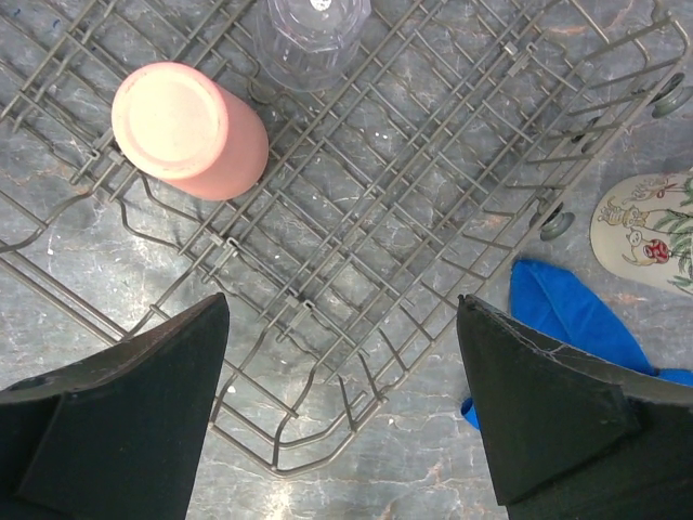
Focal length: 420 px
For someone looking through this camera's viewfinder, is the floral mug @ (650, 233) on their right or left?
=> Right.
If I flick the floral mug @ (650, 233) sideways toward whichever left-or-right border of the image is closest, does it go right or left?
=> Right.
